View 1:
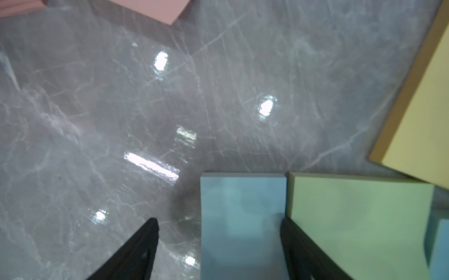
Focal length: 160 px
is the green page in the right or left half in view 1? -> right
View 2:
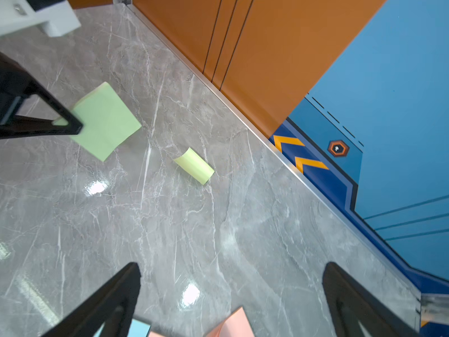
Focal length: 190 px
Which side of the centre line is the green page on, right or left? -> left
